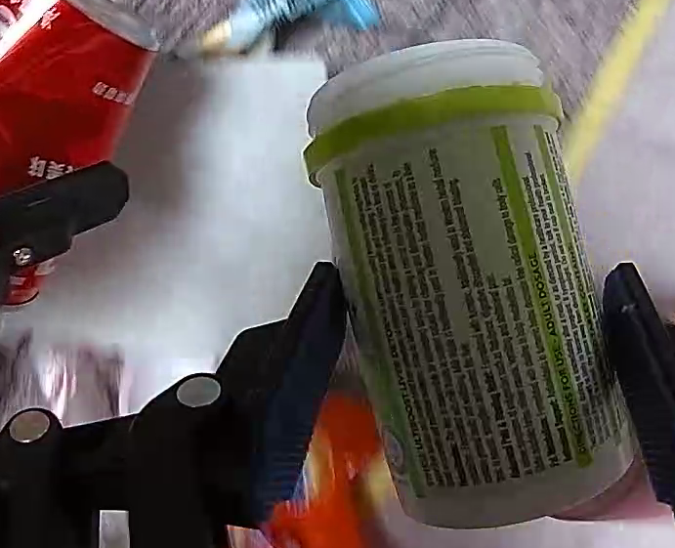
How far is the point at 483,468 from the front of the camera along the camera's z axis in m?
0.098

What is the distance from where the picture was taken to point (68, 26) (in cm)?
13.0

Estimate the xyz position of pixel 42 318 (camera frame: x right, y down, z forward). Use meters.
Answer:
(-0.149, 0.030, 0.277)

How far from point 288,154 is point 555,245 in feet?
0.587

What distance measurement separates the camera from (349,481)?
0.668 feet

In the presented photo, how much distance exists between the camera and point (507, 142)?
94 millimetres

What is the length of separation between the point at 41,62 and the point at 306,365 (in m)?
0.101

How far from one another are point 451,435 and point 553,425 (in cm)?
1.7

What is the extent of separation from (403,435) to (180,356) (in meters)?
0.168

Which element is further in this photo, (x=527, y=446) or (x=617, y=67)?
(x=617, y=67)

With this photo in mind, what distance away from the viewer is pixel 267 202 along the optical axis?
257mm

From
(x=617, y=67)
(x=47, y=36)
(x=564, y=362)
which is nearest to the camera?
(x=564, y=362)

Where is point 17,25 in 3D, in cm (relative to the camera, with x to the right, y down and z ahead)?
(-8.4, -5.4, 12.7)

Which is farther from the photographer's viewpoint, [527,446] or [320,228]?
[320,228]

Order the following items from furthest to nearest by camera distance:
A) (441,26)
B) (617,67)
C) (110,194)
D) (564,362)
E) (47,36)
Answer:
(441,26)
(617,67)
(110,194)
(47,36)
(564,362)

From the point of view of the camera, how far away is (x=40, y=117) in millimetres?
139

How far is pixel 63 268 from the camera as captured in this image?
28.1cm

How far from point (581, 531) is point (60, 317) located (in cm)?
24.4

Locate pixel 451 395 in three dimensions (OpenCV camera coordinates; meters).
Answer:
(0.018, 0.021, 0.098)

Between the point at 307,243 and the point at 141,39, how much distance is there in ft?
0.398

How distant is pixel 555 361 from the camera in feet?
0.308

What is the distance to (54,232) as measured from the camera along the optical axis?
14.3 centimetres

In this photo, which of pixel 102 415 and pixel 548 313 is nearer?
pixel 548 313
